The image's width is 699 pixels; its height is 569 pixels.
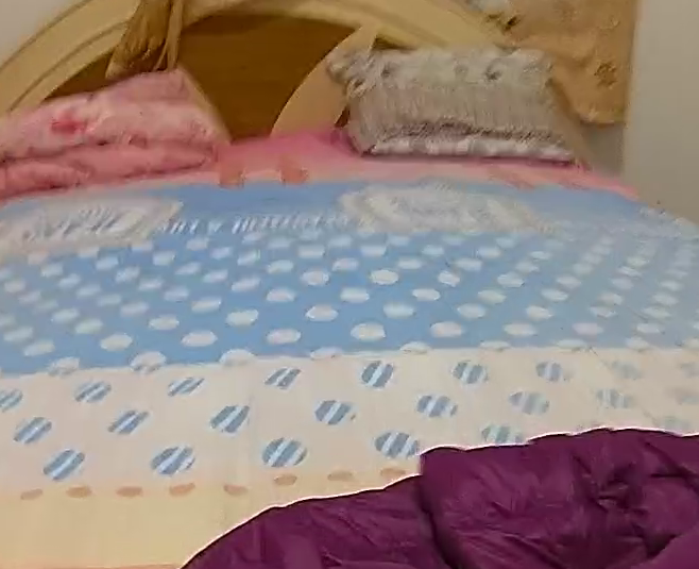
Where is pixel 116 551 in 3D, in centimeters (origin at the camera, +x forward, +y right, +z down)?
(31.9, -12.9, 13.7)

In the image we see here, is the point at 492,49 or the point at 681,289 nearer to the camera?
the point at 681,289

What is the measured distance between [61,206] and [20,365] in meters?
0.643

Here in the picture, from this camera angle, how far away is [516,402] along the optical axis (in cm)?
47.7

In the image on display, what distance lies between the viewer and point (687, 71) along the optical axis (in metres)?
1.831

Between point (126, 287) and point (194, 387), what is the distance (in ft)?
0.856

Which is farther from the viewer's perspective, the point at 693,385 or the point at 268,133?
the point at 268,133

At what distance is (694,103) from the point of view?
1.862 metres

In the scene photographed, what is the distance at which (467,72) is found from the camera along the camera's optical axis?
1634 millimetres

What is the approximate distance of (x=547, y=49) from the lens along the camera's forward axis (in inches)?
70.91

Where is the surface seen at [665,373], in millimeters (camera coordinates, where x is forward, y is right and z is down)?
(532, 278, 70)

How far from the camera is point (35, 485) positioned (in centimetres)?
37.1

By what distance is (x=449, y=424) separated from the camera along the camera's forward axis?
445 mm

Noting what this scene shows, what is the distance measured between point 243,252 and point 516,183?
2.217 feet

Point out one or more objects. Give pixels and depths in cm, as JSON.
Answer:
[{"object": "pink quilt", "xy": [92, 139], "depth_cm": 126.7}, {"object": "patterned pillow", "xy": [452, 109], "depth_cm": 156.8}, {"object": "headboard", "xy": [250, 61], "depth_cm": 169.3}]

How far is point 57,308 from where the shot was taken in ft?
2.118

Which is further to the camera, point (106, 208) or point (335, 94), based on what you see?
point (335, 94)

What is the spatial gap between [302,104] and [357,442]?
1.453 metres
